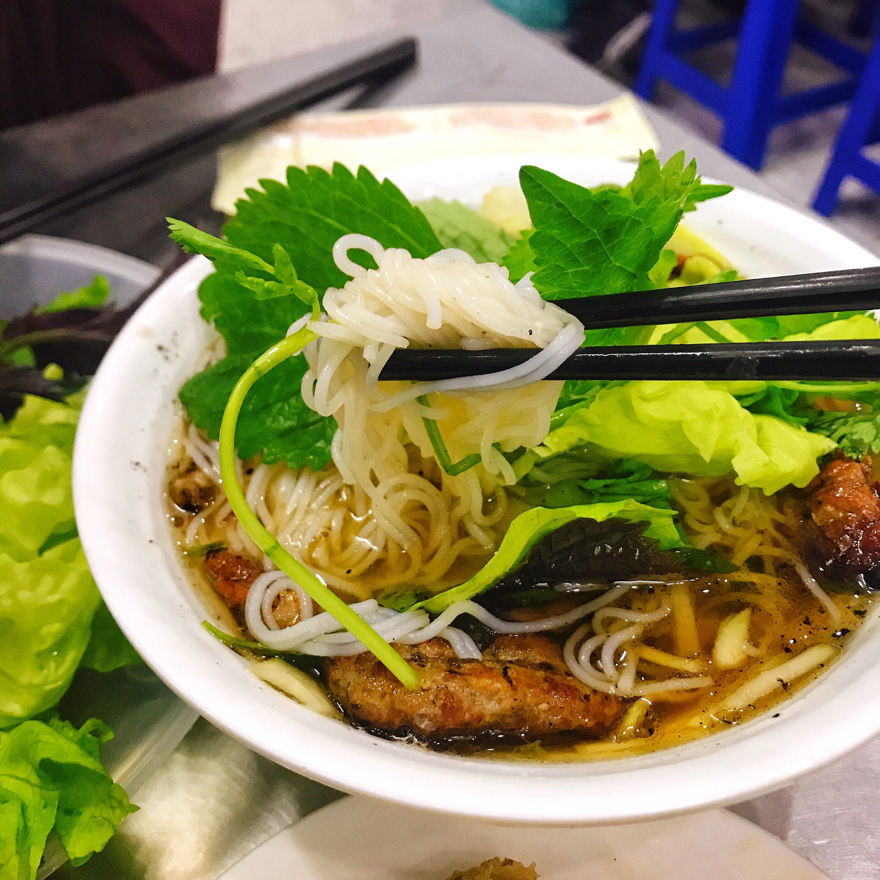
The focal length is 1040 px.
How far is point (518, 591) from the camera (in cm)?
23.0
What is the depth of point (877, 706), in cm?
18.4
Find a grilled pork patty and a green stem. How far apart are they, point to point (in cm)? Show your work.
Grilled pork patty: pixel (474, 691), depth ~ 21.0 cm
Green stem: pixel (270, 539), depth ~ 19.7 cm
Offset across the image ~ 5.1 cm
Depth offset = 21.0 - 19.7 = 1.3 cm
Total distance = sqrt(offset across the image**2 + depth offset**2) = sqrt(5.1**2 + 1.3**2) = 5.3 cm
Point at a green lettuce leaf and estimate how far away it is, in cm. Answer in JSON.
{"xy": [692, 434], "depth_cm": 21.9}
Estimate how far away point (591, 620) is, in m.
0.23
